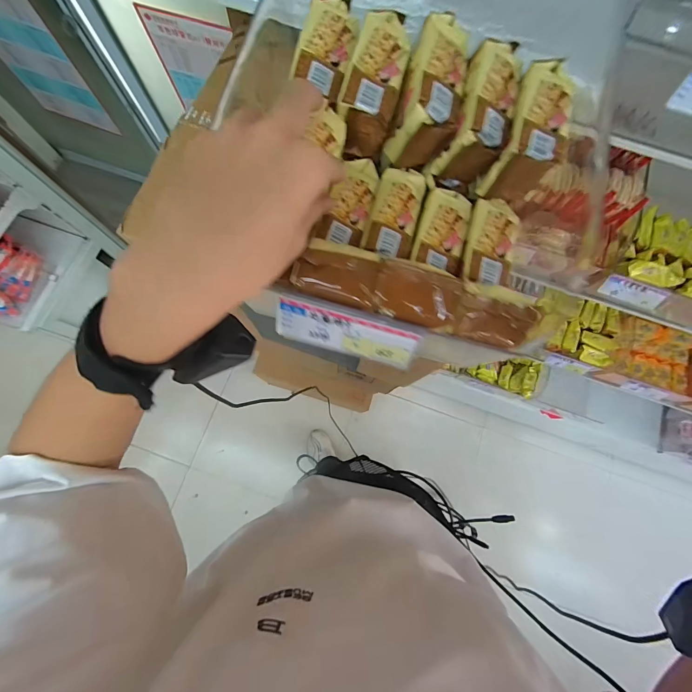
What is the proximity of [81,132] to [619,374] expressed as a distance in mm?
2442

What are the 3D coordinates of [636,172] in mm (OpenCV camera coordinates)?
(494, -294, 581)

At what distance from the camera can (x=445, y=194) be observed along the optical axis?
0.308m

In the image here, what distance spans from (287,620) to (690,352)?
3.880 ft

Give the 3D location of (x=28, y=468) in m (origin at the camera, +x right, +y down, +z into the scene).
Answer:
(-0.216, 0.083, 0.233)

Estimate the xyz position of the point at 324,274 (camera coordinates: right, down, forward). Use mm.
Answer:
(-15, -51, 246)

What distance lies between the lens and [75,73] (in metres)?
1.235

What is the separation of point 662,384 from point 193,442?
5.394 ft

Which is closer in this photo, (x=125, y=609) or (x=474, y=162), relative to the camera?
(x=125, y=609)

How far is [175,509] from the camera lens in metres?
1.436

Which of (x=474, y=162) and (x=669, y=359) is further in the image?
(x=669, y=359)

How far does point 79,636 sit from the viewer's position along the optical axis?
17.2cm

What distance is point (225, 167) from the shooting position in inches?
6.73

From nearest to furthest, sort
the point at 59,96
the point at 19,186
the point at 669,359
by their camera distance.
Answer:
the point at 669,359, the point at 19,186, the point at 59,96

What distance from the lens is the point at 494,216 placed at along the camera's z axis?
304mm

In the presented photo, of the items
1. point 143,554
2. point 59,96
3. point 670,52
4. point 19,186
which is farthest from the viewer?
point 59,96

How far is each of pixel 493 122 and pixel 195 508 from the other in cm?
164.9

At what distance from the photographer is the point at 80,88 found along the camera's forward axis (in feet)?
4.226

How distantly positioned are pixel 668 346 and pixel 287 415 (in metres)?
1.327

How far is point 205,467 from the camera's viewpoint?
1498 millimetres

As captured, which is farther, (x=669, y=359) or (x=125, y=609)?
(x=669, y=359)

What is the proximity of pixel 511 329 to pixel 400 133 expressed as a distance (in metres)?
0.181

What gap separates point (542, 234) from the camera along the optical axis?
0.648m
